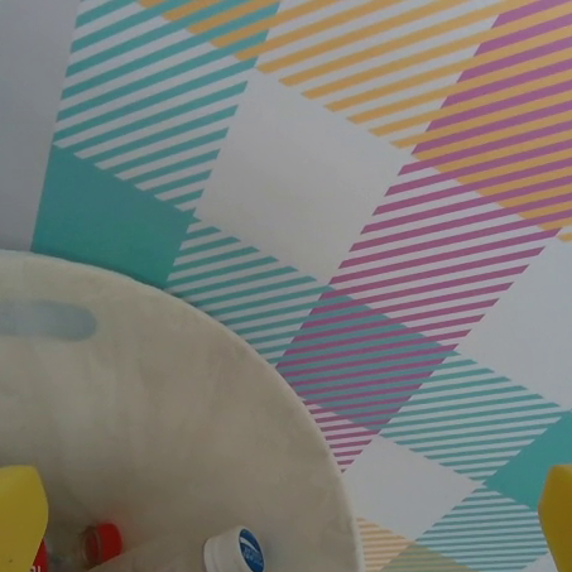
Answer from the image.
**Question:** So in this frame, is the gripper off to the right or the left of the bin seen at (182, 417)?
Options: right | left
**Answer:** right

**Question:** Vertically in the image, from the bin seen at (182, 417) to the white-capped bottle seen at (235, 560): up or down?
Options: up | down
**Answer:** down

**Question:** To withdraw sideways from the white-capped bottle seen at (235, 560), should the gripper move to the left or to the right?
Options: left | right
**Answer:** right

